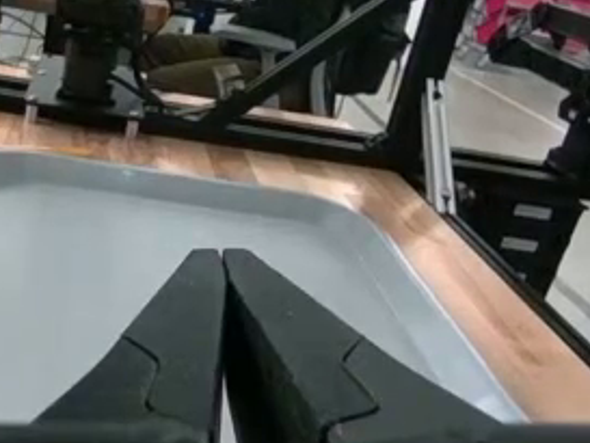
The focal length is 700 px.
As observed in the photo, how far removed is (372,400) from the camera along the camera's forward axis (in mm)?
65

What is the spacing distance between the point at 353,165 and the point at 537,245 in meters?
0.249

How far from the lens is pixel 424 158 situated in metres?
0.789

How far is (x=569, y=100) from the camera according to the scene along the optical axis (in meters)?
0.898

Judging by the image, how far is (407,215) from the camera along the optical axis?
27.98 inches

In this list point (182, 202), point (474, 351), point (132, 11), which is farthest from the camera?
point (132, 11)

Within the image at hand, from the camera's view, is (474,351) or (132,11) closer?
(474,351)

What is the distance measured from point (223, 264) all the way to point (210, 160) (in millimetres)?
623

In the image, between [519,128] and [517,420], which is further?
[519,128]

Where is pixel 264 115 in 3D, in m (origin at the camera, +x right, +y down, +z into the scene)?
(-0.037, -0.125, 0.824)

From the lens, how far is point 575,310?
8.978ft

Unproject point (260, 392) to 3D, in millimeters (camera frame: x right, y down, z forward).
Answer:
(-4, 19, 81)

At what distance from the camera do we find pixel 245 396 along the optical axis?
8.8 cm

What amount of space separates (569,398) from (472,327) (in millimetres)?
77

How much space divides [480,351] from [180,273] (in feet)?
1.471

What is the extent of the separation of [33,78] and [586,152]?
641mm

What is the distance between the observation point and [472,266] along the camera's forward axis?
63.5cm

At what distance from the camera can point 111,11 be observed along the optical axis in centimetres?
66.7

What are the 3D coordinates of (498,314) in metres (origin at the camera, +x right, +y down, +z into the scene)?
(0.147, 0.068, 0.566)

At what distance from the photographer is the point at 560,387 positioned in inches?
19.51

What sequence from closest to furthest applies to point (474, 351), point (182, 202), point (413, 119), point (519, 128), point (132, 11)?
point (474, 351) → point (182, 202) → point (132, 11) → point (413, 119) → point (519, 128)

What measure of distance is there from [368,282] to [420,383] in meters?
0.491
